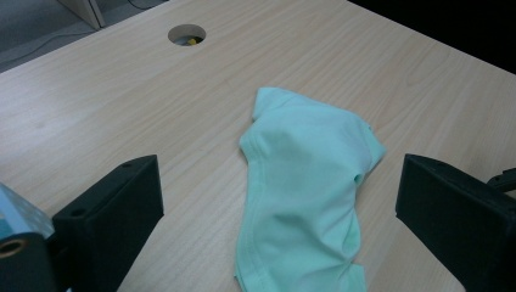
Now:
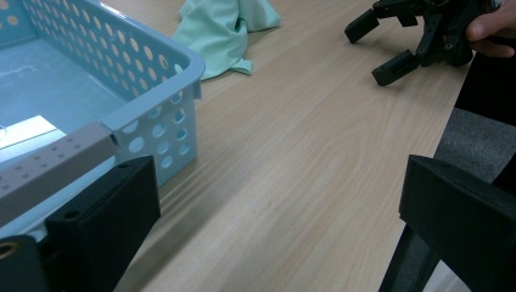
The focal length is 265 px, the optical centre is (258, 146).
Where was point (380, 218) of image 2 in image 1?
out of view
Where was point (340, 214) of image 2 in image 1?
out of view
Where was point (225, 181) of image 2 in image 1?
out of view
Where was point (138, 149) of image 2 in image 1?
out of view
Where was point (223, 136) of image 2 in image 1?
out of view
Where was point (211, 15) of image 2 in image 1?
[318, 231]
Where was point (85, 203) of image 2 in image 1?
on the gripper
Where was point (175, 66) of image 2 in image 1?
out of view
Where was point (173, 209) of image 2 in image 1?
out of view
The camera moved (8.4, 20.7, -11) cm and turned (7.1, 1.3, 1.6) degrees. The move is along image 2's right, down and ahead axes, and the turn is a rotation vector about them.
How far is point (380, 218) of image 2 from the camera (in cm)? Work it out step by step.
Match in image 1: out of view, so can't triangulate
Depth ≈ 18.3 cm
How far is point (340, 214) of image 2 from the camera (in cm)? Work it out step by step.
Match in image 1: out of view, so can't triangulate
Depth ≈ 18.3 cm
